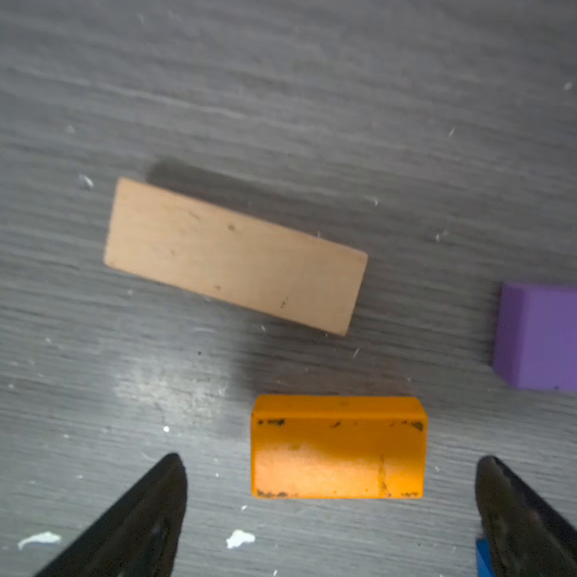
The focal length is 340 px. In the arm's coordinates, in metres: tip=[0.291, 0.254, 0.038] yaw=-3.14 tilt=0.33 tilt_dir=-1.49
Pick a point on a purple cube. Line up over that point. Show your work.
Purple cube: pixel (553, 328)
Going straight down, the gripper lands at: (329, 441)
Offset right in the image ≈ 0.070 m
Offset up in the image ≈ 0.035 m
Image right, in the arm's axes = (cos(yaw), sin(yaw)) = (cos(-3.14), sin(-3.14)) = (-1.000, -0.002)
Image up, in the arm's axes = (-sin(yaw), cos(yaw)) = (0.002, -1.000)
Move = offset right × image right + offset up × image up = 0.070 × (-1.000, -0.002) + 0.035 × (0.002, -1.000) = (-0.070, -0.035) m
Target = tip + move = (0.291, 0.254) + (-0.070, -0.035) = (0.221, 0.219) m
Length of the move = √((-0.070)² + (-0.035)²) = 0.078 m
Lined up before the move (within 0.02 m)? 0.078 ≥ 0.02, so no
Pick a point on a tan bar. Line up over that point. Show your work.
Tan bar: pixel (180, 241)
Going straight down, the gripper lands at: (329, 441)
Offset right in the image ≈ -0.043 m
Offset up in the image ≈ 0.060 m
Image right, in the arm's axes = (cos(yaw), sin(yaw)) = (cos(-3.14), sin(-3.14)) = (-1.000, -0.002)
Image up, in the arm's axes = (-sin(yaw), cos(yaw)) = (0.002, -1.000)
Move = offset right × image right + offset up × image up = -0.043 × (-1.000, -0.002) + 0.060 × (0.002, -1.000) = (0.043, -0.060) m
Target = tip + move = (0.291, 0.254) + (0.043, -0.060) = (0.334, 0.194) m
Length of the move = √(0.043² + (-0.060)²) = 0.074 m
Lined up before the move (within 0.02 m)? 0.074 ≥ 0.02, so no
